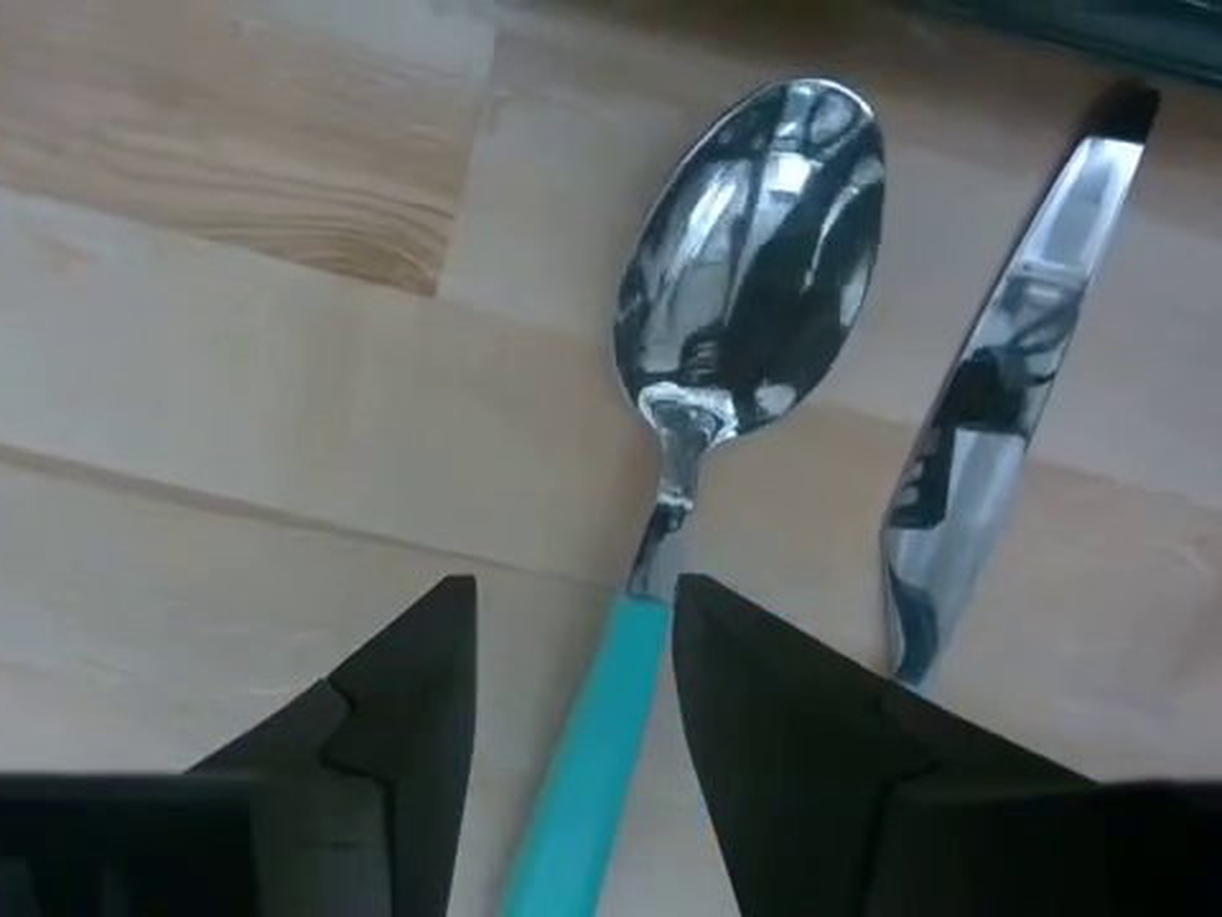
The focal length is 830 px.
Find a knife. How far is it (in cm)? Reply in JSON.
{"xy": [961, 480], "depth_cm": 14.8}
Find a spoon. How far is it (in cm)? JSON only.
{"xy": [752, 266], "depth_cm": 12.5}
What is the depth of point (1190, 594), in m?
0.156
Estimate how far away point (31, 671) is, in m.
0.156
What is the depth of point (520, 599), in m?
0.154
